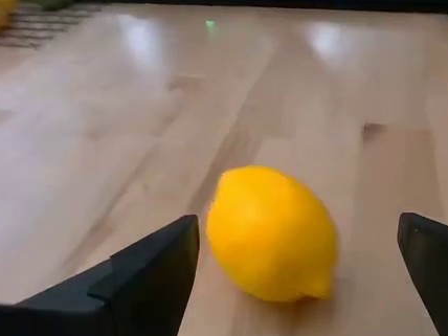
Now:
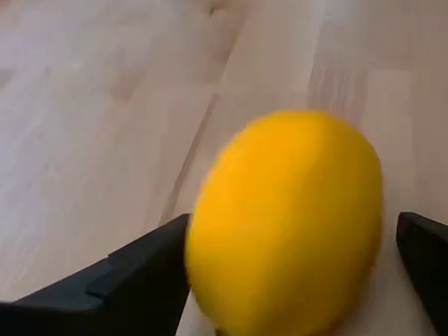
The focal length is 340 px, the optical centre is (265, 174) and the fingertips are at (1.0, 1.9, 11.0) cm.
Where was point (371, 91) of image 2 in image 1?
[261, 151]
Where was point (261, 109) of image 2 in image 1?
[185, 156]
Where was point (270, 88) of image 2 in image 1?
[195, 143]
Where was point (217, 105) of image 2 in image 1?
[156, 151]
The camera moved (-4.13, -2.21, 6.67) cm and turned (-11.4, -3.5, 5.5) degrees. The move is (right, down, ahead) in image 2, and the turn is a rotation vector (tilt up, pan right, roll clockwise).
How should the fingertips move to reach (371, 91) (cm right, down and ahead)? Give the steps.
In image 1: (261, 151)
Lens distortion: small
Without the rotation = (261, 151) rotated by (11.4, 3.5, -5.5) degrees = (276, 81)
Disparity in x = 276 - 371 = -95 px
Pixels from centre = 276 - 265 = 11 px
Depth = (focal length * move right - pixels from centre * move ahead) / disparity = (340 * (-4.13) - 11 * 6.67) / (-95) = (-1404.2 - 73.37) / (-95) = -1477.57 / (-95) = 15.6 cm
Right of the camera = (x - centre x) * depth / focal length = (371 - 265) * 15.6 / 340 = 4.9 cm
Down from the camera = (y - centre y) * depth / focal length = (91 - 174) * 15.6 / 340 = -3.8 cm
Offset = (right, down, depth) - fingertips = (4.9, -3.8, 15.6) - (1.0, 1.9, 11.0) = (3.9, -5.7, 4.6) cm
If I closed now, would that point be between the fingertips? no
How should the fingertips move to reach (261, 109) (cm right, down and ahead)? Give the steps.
In image 1: (185, 156)
Lens distortion: small
Without the rotation = (185, 156) rotated by (11.4, 3.5, -5.5) degrees = (200, 94)
Disparity in x = 200 - 261 = -61 px
Pixels from centre = 200 - 265 = -65 px
Depth = (focal length * move right - pixels from centre * move ahead) / disparity = (340 * (-4.13) - (-65) * 6.67) / (-61) = (-1404.2 - (-433.55)) / (-61) = -970.65 / (-61) = 15.9 cm
Right of the camera = (x - centre x) * depth / focal length = (261 - 265) * 15.9 / 340 = -0.2 cm
Down from the camera = (y - centre y) * depth / focal length = (109 - 174) * 15.9 / 340 = -3.0 cm
Offset = (right, down, depth) - fingertips = (-0.2, -3.0, 15.9) - (1.0, 1.9, 11.0) = (-1.2, -4.9, 4.9) cm
If I closed now, would that point be between the fingertips? no
